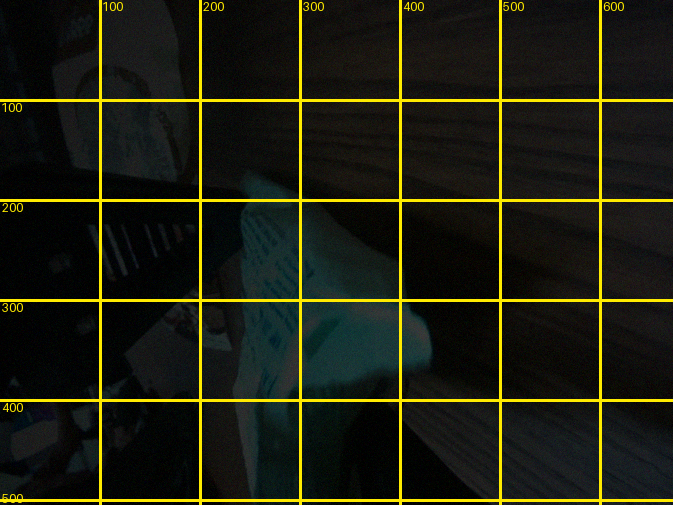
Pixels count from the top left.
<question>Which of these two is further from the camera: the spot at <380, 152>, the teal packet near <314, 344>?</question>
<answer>The spot at <380, 152></answer>
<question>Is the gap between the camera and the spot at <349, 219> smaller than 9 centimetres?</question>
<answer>No</answer>
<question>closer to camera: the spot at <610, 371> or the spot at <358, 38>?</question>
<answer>The spot at <610, 371></answer>
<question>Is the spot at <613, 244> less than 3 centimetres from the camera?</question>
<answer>No</answer>
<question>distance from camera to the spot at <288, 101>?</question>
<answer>14.5 centimetres</answer>
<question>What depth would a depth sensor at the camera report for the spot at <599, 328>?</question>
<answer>8.6 centimetres</answer>
